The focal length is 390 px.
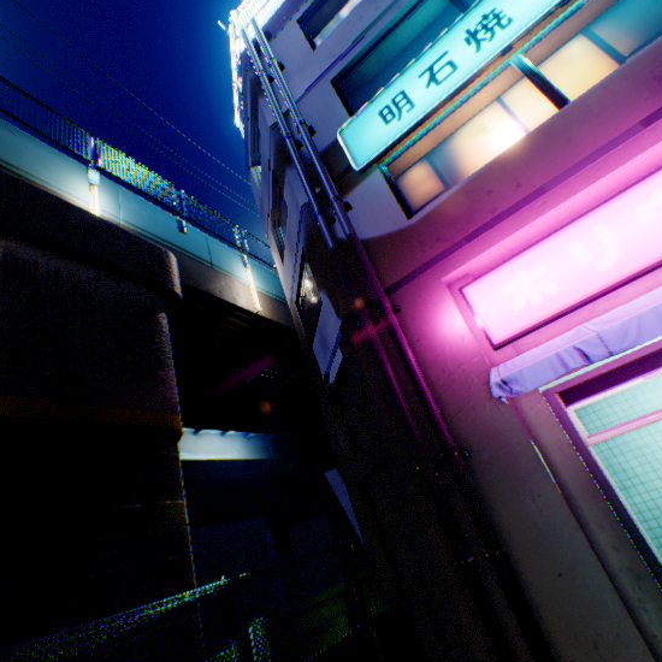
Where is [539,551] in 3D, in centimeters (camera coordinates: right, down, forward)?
(253, 269, 464)

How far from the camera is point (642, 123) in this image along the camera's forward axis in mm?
5336

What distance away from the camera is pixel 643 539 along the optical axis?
4.46 meters

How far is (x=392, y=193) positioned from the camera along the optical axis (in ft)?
24.5

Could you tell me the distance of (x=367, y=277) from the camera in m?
6.68

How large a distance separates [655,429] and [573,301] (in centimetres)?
371

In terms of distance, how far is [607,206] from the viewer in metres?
5.36

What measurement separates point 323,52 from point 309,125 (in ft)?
6.64

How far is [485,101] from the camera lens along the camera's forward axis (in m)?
7.42

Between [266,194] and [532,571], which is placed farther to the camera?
[266,194]

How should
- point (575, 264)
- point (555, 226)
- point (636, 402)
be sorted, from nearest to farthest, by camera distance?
point (575, 264) < point (555, 226) < point (636, 402)

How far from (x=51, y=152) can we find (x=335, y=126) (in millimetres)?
6467

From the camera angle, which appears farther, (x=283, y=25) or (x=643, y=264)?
(x=283, y=25)

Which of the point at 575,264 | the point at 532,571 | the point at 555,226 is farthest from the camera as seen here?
the point at 555,226

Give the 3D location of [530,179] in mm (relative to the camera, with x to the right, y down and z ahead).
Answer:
(2962, -2240, 5958)

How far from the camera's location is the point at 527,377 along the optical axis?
15.4ft

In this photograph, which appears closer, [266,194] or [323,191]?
[323,191]

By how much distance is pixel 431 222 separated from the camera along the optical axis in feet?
22.0

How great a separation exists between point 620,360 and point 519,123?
14.6ft

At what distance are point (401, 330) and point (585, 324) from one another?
2.53 m

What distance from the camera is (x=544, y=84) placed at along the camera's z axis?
20.9 feet

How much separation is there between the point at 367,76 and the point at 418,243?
17.2ft

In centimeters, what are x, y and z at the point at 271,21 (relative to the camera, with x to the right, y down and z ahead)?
(-174, -890, 1146)
